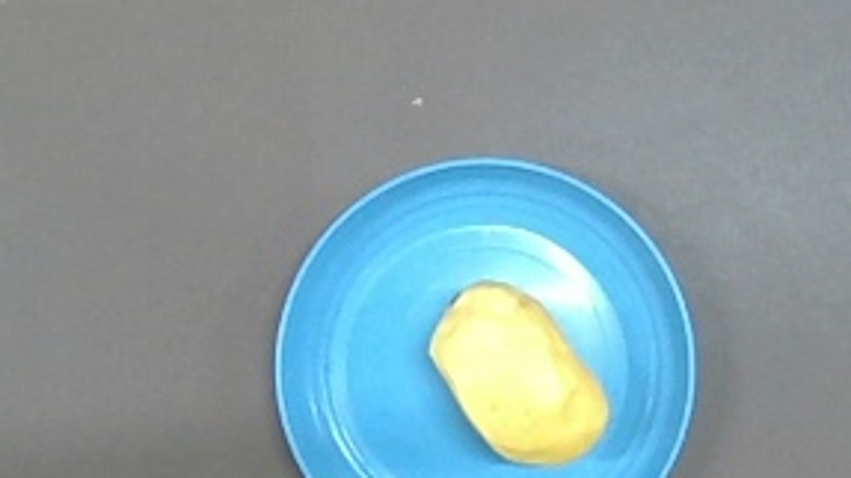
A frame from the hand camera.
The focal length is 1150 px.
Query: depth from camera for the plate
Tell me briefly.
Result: Roughly 21.9 inches from the viewpoint.
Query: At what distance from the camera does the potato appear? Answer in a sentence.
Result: The potato sits about 19.8 inches away.
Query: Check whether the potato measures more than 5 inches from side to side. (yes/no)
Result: no
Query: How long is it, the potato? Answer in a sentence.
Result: It's about 3.5 inches long.
